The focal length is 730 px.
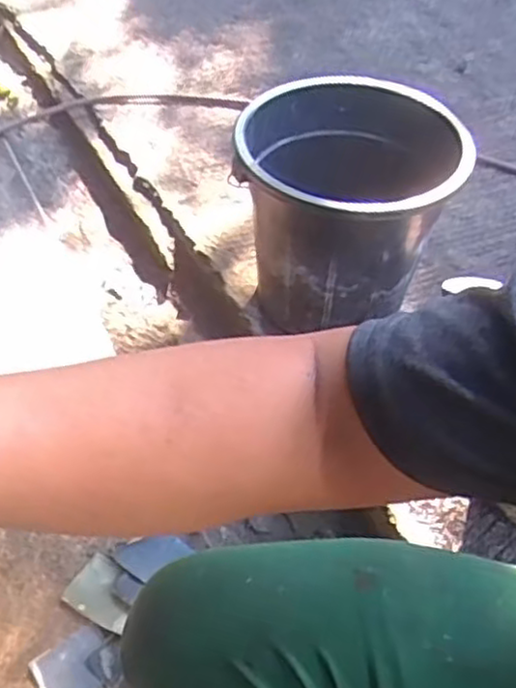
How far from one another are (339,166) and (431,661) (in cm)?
81.2

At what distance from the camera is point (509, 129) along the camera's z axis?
144.8 cm

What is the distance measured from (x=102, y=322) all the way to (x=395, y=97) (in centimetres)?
57.0

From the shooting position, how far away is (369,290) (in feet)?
3.254

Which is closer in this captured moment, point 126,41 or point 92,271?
point 92,271

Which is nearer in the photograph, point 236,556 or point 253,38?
point 236,556

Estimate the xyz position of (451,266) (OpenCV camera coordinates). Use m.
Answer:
(0.319, -0.127, 1.214)

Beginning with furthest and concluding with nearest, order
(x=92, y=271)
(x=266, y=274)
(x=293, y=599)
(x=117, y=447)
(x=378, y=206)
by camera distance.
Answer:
(x=92, y=271)
(x=266, y=274)
(x=378, y=206)
(x=293, y=599)
(x=117, y=447)

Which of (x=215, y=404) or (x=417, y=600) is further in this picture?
(x=417, y=600)

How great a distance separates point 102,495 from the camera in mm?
316

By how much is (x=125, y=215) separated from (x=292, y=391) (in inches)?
41.89

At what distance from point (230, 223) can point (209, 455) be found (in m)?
0.973

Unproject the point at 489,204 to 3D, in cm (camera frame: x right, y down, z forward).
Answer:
(40.9, -24.6, 131.0)

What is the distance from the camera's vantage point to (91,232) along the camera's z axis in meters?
1.367

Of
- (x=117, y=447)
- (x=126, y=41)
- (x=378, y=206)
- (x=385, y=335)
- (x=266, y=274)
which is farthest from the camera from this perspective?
(x=126, y=41)

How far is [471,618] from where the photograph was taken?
481 mm

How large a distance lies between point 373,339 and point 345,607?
0.721ft

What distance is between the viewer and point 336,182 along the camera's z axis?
114.4 cm

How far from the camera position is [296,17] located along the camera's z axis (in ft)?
5.842

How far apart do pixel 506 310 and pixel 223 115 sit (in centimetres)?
130.6

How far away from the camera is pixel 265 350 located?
358 millimetres

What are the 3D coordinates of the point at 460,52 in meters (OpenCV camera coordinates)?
(0.437, -0.628, 1.616)

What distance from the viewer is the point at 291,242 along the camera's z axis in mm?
938
